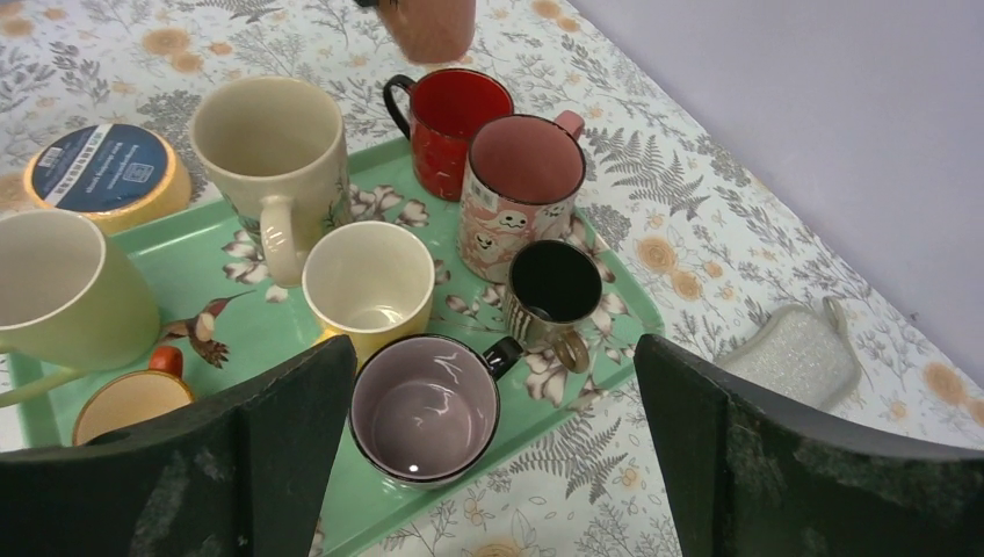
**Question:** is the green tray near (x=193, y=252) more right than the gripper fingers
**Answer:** no

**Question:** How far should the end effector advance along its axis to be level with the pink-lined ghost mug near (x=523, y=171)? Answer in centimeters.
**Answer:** About 26.6 cm, forward only.

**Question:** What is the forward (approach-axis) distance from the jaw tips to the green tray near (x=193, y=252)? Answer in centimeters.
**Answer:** Close to 20.6 cm.

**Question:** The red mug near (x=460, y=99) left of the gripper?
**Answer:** yes

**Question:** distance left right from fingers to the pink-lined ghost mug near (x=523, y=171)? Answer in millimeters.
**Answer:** 24 mm right to line up with the pink-lined ghost mug near (x=523, y=171).

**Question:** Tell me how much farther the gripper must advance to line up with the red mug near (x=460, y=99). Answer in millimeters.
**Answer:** Roughly 343 mm ahead of the tips.

